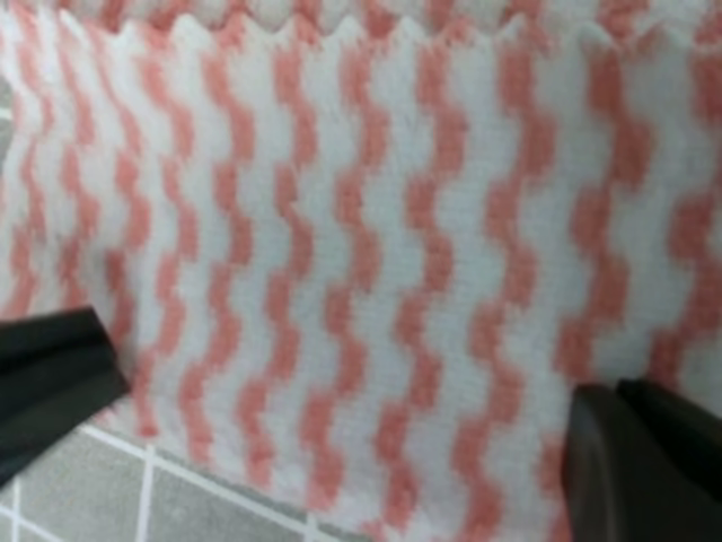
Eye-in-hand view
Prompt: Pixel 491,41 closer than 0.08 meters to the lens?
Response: nope

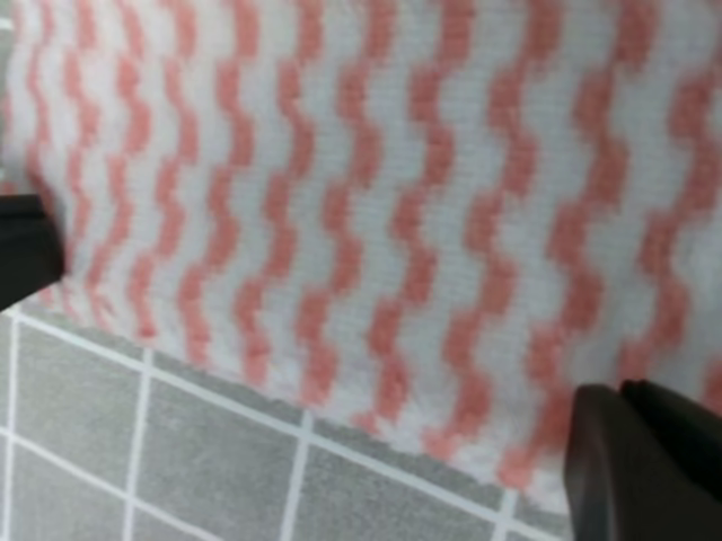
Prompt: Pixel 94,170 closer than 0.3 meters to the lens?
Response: yep

